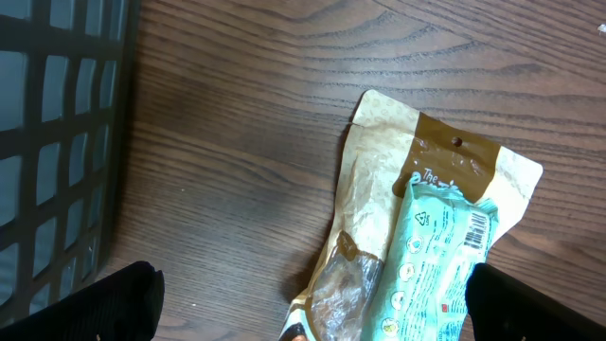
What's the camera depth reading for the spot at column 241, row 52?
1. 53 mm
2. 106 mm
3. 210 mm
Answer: 3.
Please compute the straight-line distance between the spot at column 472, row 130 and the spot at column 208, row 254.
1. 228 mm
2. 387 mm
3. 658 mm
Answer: 1.
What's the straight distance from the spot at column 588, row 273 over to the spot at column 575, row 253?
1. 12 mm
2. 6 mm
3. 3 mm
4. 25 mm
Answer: 4.
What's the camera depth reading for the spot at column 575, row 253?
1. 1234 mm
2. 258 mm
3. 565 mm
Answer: 2.
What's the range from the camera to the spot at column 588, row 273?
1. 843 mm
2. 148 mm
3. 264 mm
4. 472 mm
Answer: 3.
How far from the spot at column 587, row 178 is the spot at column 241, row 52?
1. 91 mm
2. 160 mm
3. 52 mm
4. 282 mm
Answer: 4.
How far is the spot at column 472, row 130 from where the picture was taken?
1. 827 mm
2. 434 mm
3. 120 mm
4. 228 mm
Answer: 4.
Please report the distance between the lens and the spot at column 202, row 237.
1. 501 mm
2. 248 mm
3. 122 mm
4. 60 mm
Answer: 2.
